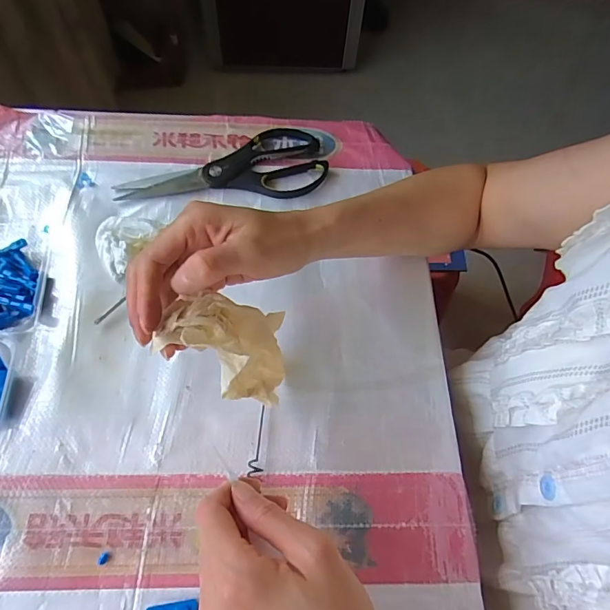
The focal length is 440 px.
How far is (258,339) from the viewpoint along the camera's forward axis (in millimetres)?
343

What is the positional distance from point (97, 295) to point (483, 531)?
16.17 inches

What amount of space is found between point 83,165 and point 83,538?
372 millimetres

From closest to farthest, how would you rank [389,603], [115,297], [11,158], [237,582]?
[237,582], [389,603], [115,297], [11,158]

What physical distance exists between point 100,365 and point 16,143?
0.971ft

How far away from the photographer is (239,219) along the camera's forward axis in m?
0.29

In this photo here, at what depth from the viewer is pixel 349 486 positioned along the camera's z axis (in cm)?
34.5

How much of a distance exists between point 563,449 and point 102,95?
5.438 ft

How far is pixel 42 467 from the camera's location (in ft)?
1.13

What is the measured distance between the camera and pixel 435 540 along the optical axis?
33.1 cm

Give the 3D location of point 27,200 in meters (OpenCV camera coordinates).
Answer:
(-0.286, -0.108, 0.459)

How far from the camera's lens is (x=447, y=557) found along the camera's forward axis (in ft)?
1.07

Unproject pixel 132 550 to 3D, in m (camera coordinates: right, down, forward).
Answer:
(-0.124, 0.177, 0.320)

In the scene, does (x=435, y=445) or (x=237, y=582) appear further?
(x=435, y=445)

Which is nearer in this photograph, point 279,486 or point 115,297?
point 279,486

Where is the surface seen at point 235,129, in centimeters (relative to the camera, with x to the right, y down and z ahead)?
(-8.3, -20.9, 53.0)

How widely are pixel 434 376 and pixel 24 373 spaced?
0.35 m

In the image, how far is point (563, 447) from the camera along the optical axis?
0.28 m

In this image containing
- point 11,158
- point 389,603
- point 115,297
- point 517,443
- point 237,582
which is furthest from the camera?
point 11,158

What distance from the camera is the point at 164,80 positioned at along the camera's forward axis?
170.3cm

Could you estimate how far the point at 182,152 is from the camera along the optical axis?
0.50 m

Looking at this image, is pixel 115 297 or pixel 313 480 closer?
pixel 313 480

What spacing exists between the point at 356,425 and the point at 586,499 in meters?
0.16
